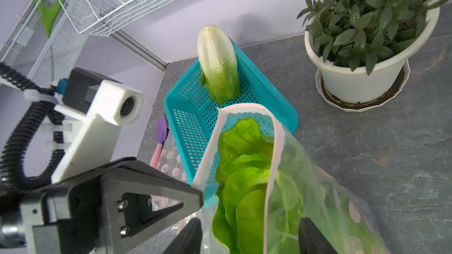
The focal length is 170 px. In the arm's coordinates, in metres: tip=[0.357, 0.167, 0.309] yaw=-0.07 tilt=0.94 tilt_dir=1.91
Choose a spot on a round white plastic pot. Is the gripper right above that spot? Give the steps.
Round white plastic pot: pixel (358, 79)
Going straight down, the gripper lands at: (321, 211)
Offset right in the image ~ 0.093 m
Offset up in the image ~ 0.180 m
Image right, in the arm's axes = (cos(yaw), sin(yaw)) = (cos(-0.07), sin(-0.07)) = (0.998, -0.070)
Image up, in the arm's axes = (-sin(yaw), cos(yaw)) = (0.070, 0.998)
Move = offset right * image right + offset up * image up = 0.093 * (0.998, -0.070) + 0.180 * (0.070, 0.998) = (0.105, 0.173) m
Target = tip + move = (0.357, 0.167) + (0.105, 0.173) = (0.462, 0.340) m
Length of the move = sqrt(0.105**2 + 0.173**2) = 0.202 m
Lined up (within 0.02 m)? 0.202 >= 0.02, so no
